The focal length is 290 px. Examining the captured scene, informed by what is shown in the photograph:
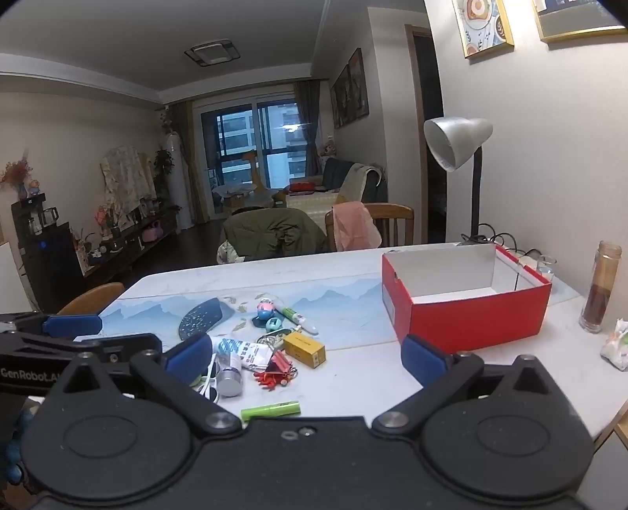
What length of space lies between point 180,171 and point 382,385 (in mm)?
5080

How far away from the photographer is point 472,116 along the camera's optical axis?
0.946m

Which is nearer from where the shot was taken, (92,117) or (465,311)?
(465,311)

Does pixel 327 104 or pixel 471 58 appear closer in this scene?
pixel 471 58

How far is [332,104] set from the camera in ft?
13.551

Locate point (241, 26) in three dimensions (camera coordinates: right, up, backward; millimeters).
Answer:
(-717, 2610, -2290)

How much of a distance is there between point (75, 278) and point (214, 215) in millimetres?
3225

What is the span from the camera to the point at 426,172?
7.388ft

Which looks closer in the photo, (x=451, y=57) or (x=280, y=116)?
(x=451, y=57)

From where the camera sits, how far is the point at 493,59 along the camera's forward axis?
68.2 centimetres

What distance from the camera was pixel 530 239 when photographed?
0.759 metres

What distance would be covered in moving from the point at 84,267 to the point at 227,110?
368.6 centimetres

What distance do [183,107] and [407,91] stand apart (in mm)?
4057

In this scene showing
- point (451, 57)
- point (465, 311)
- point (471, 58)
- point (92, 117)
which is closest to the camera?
point (465, 311)

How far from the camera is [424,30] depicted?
1.745 metres

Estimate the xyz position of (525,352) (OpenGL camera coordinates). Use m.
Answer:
(0.381, -0.148, -0.395)

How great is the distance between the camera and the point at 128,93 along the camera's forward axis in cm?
299.7

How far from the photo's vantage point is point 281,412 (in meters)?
0.363

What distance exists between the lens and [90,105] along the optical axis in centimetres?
248.1

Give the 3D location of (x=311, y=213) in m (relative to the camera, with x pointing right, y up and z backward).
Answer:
(0.024, 0.412, -2.187)

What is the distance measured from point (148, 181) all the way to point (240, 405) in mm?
4509

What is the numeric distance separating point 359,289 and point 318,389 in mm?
331

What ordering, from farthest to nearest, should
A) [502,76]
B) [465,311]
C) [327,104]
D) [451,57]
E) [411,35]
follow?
[327,104] > [411,35] > [451,57] > [502,76] > [465,311]
